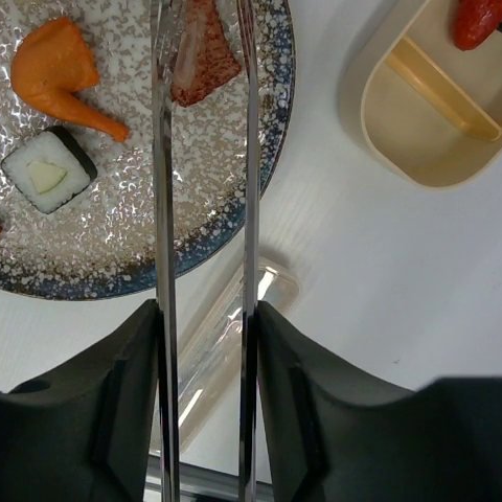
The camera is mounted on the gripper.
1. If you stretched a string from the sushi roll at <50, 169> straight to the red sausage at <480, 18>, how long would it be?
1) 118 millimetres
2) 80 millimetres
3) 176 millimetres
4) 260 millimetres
4) 260 millimetres
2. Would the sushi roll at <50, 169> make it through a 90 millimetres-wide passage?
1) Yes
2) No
1) Yes
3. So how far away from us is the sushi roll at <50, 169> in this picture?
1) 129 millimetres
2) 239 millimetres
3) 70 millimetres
2) 239 millimetres
